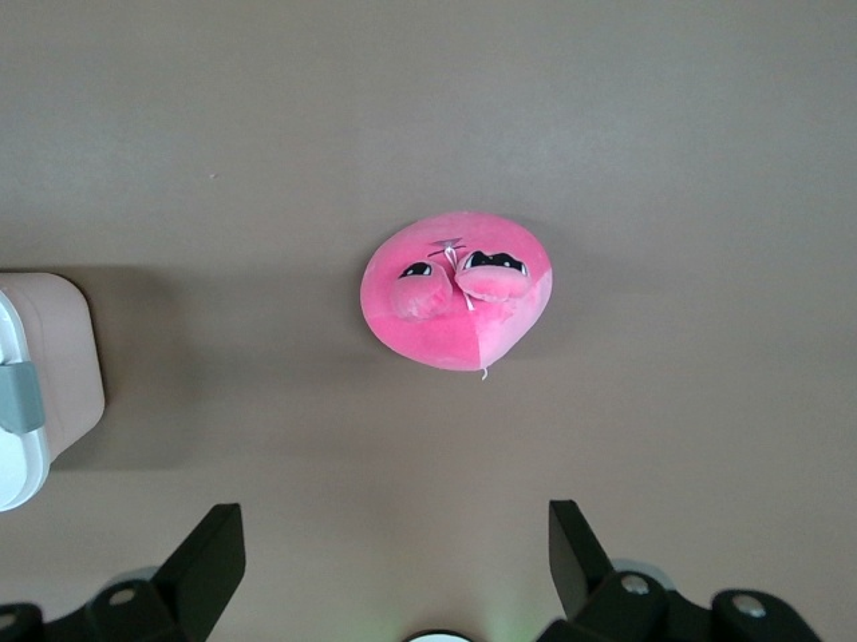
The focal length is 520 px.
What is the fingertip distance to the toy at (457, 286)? 27.8 centimetres.
